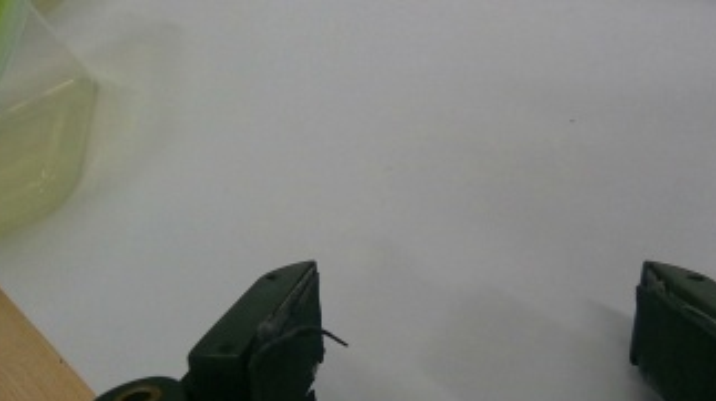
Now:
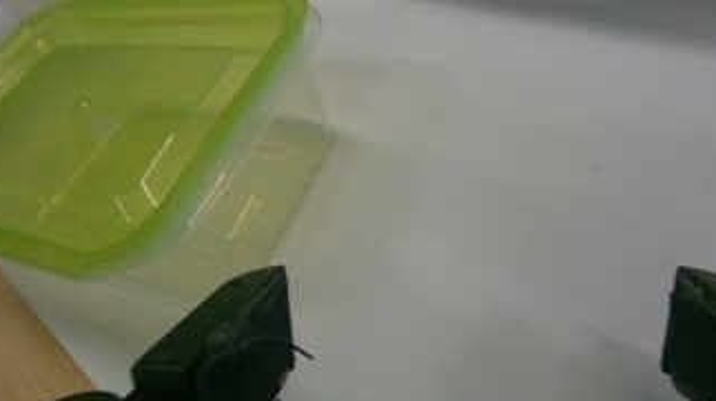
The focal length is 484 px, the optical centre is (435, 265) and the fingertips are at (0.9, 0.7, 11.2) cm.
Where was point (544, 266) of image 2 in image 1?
[523, 235]
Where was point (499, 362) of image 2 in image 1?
[481, 334]
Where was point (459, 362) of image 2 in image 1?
[441, 335]
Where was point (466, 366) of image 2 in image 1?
[448, 339]
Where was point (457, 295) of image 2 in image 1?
[437, 266]
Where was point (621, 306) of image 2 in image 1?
[602, 273]
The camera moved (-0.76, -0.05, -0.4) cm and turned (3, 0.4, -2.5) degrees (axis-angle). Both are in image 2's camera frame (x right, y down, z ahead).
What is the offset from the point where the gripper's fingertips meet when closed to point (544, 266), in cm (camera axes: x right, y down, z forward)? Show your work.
In image 1: (523, 235)
Lens distortion: small
Corrected for the turn = (523, 235) rotated by (-3, -0.4, 2.5) degrees = (520, 264)
Parallax in x = 520 - 544 = -24 px
Pixels from centre = 520 - 435 = 85 px
Depth = (focal length · move right - pixels from centre · move ahead) / parallax = (484 · (-0.76) - 85 · (-0.4)) / (-24) = (-367.84 - (-34)) / (-24) = -333.84 / (-24) = 13.9 cm
Right of the camera = (x - centre x) · depth / focal length = (544 - 435) · 13.9 / 484 = 3.1 cm
Down from the camera = (y - centre y) · depth / focal length = (266 - 265) · 13.9 / 484 = 0.0 cm
Offset = (right, down, depth) - fingertips = (3.1, 0.0, 13.9) - (0.9, 0.7, 11.2) = (2.2, -0.7, 2.7) cm
If I closed now, would that point be between the fingertips? no
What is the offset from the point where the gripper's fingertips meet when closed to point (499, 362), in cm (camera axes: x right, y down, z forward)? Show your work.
In image 1: (481, 334)
Lens distortion: small
Corrected for the turn = (481, 334) rotated by (-3, -0.4, 2.5) degrees = (474, 362)
Parallax in x = 474 - 499 = -25 px
Pixels from centre = 474 - 435 = 39 px
Depth = (focal length · move right - pixels from centre · move ahead) / parallax = (484 · (-0.76) - 39 · (-0.4)) / (-25) = (-367.84 - (-15.6)) / (-25) = -352.24 / (-25) = 14.1 cm
Right of the camera = (x - centre x) · depth / focal length = (499 - 435) · 14.1 / 484 = 1.9 cm
Down from the camera = (y - centre y) · depth / focal length = (362 - 265) · 14.1 / 484 = 2.8 cm
Offset = (right, down, depth) - fingertips = (1.9, 2.8, 14.1) - (0.9, 0.7, 11.2) = (1.0, 2.1, 2.9) cm
If I closed now, would that point be between the fingertips? no
